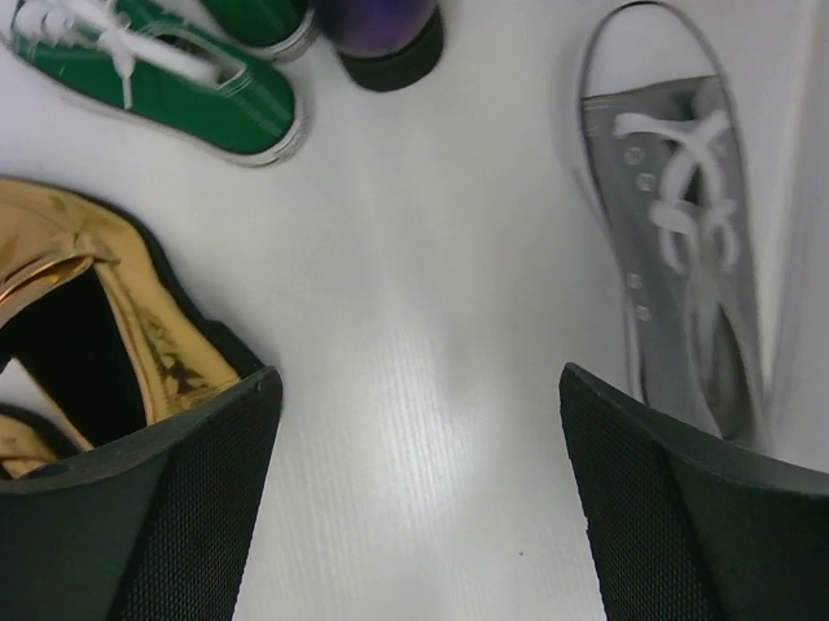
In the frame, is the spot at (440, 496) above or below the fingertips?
below

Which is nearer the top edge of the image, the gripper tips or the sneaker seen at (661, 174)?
the sneaker seen at (661, 174)

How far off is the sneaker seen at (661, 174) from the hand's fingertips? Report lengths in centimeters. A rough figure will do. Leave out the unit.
17

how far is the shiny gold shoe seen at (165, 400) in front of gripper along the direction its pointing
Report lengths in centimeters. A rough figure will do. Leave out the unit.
5

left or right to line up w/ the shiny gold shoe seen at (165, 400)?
left

